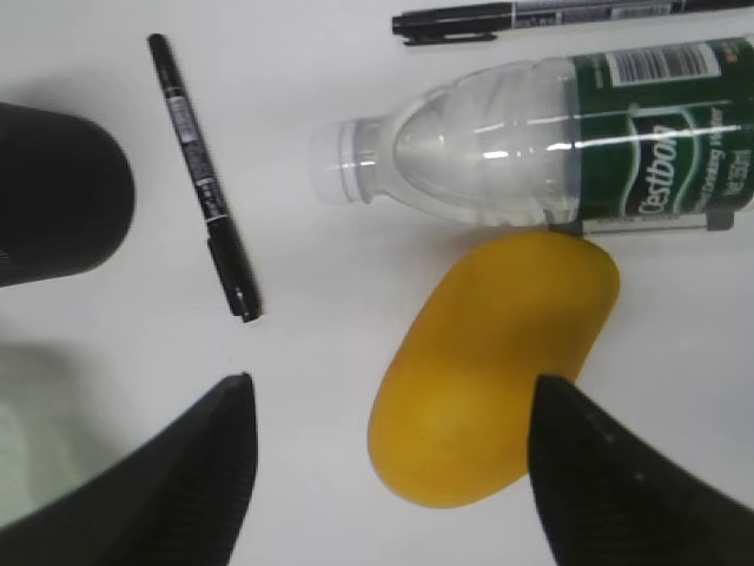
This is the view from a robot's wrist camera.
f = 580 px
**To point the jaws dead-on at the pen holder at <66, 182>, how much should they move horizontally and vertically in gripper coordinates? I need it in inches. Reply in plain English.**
The alignment correction needed for the pen holder at <66, 182> in the tool frame is 5.1 inches left and 0.8 inches up.

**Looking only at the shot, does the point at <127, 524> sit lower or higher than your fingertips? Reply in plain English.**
The point at <127, 524> is lower in the shot.

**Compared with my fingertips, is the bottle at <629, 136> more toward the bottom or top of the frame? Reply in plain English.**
The bottle at <629, 136> is closer to the top edge than the fingertips.

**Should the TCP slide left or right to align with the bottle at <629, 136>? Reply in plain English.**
The side of the gripper that the bottle at <629, 136> is on is the right.

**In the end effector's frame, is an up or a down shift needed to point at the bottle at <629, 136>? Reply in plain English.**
In gripper coordinates, pointing straight at the bottle at <629, 136> requires the gripper to move up.

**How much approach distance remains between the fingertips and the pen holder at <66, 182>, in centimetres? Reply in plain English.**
Along the gripper's pointing direction, the pen holder at <66, 182> lies ahead of the fingertips by 13.4 centimetres.

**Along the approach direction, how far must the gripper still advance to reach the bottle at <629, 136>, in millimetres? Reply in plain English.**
The forward distance from the fingertips along the tool axis to the bottle at <629, 136> is 82 millimetres.

